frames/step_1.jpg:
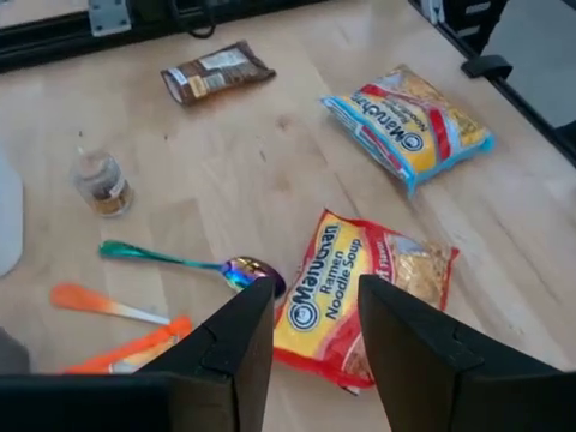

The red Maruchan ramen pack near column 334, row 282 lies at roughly 29cm from the camera.
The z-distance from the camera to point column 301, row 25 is 54cm.
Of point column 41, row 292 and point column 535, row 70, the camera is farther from point column 535, row 70.
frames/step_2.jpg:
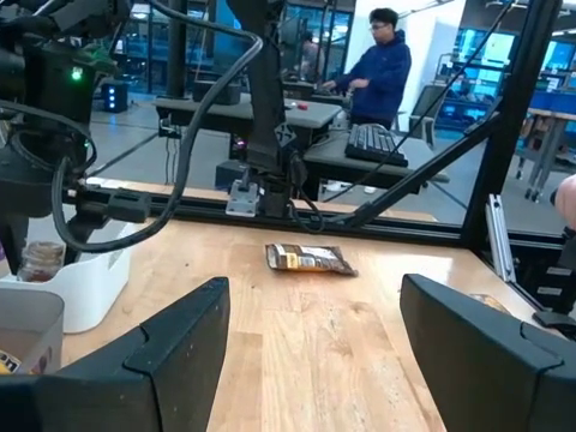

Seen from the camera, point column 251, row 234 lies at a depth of 63cm.
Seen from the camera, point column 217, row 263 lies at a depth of 53cm.
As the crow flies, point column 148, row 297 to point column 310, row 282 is 20cm.
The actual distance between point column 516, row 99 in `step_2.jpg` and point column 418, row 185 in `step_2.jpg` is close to 19cm.
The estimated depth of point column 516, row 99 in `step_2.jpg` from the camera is 61cm.
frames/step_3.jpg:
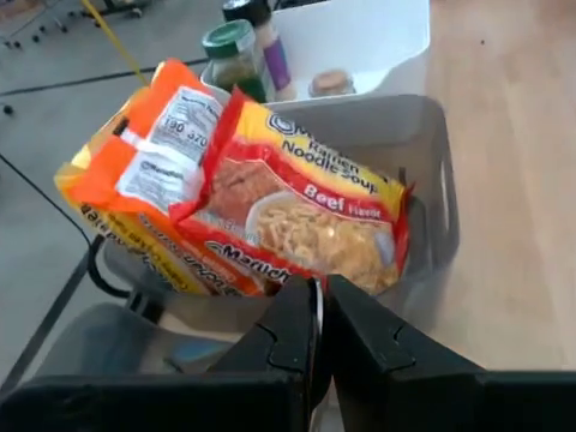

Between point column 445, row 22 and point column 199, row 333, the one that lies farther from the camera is point column 445, row 22.
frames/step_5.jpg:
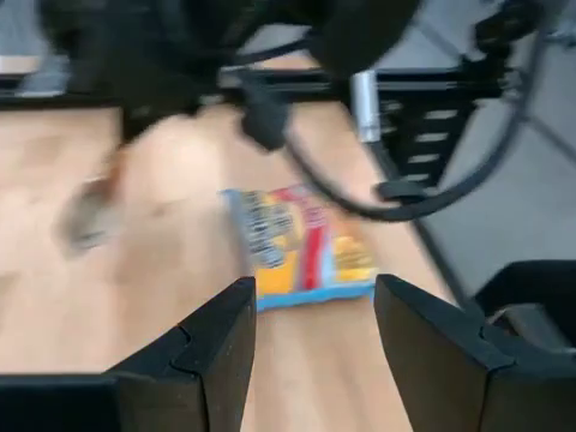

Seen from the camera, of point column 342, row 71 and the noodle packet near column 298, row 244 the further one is the noodle packet near column 298, row 244.
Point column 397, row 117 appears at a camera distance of 63cm.
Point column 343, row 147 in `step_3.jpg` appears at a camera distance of 28cm.
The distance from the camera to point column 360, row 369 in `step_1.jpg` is 25cm.
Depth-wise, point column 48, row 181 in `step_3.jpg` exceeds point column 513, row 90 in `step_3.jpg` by 176cm.
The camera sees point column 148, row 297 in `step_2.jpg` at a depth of 44cm.
